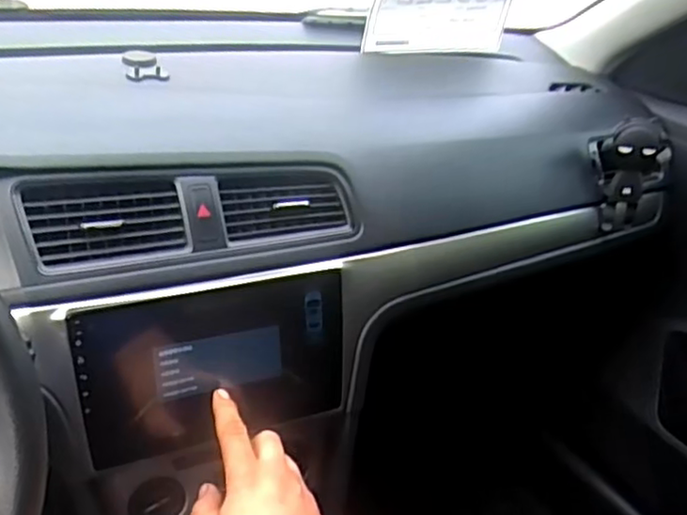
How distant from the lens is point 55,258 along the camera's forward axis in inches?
21.30

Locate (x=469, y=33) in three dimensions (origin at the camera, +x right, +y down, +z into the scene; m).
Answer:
(0.174, -0.311, 0.933)

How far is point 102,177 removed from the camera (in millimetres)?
562

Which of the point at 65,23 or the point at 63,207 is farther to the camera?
the point at 65,23

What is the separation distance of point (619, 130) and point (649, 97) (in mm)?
211

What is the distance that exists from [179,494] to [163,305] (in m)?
0.196

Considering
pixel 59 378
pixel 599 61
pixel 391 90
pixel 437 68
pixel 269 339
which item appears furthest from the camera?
pixel 599 61

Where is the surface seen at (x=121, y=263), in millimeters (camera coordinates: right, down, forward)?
(-186, 5, 552)

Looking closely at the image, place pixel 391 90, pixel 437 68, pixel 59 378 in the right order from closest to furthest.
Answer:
pixel 59 378
pixel 391 90
pixel 437 68

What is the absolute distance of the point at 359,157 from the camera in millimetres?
648

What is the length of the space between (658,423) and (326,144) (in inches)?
25.29

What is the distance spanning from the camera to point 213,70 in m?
0.724

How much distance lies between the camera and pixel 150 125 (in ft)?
1.990

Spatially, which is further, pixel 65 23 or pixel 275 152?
pixel 65 23

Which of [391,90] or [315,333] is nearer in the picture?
[315,333]

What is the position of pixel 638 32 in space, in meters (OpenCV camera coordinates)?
(0.400, -0.306, 0.924)

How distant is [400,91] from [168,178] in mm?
340

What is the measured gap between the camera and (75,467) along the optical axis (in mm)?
551

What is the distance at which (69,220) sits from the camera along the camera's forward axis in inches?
21.85

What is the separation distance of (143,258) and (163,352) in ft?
0.272

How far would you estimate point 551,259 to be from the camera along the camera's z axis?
82.9cm

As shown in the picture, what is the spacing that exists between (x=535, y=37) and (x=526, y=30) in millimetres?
19

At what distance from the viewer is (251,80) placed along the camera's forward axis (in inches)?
29.04
